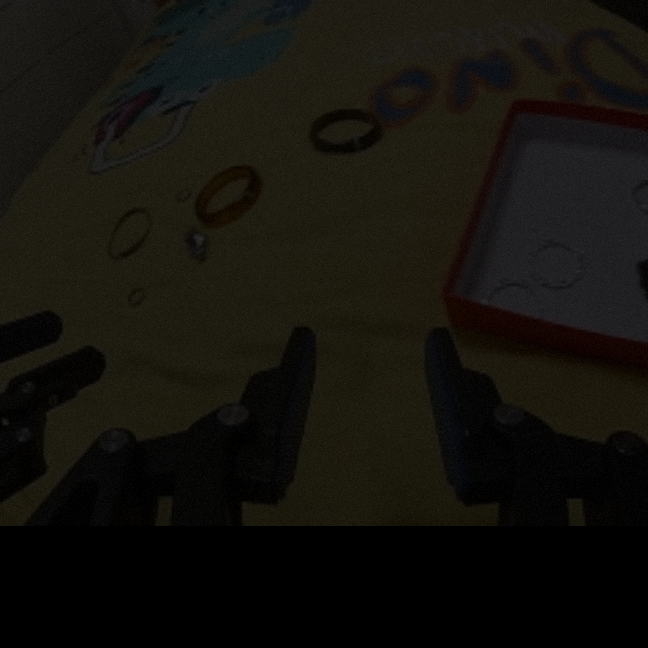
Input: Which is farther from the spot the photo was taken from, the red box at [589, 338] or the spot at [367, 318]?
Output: the spot at [367, 318]
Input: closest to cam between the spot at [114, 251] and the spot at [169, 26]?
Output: the spot at [114, 251]
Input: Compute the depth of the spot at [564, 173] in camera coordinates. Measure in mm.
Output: approx. 280 mm
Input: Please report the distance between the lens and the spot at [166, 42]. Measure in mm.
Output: approx. 1100 mm
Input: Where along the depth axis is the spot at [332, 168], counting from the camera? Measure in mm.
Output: approx. 373 mm
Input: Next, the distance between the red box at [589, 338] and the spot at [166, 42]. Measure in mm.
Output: approx. 1363 mm
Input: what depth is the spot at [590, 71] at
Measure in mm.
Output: approx. 344 mm
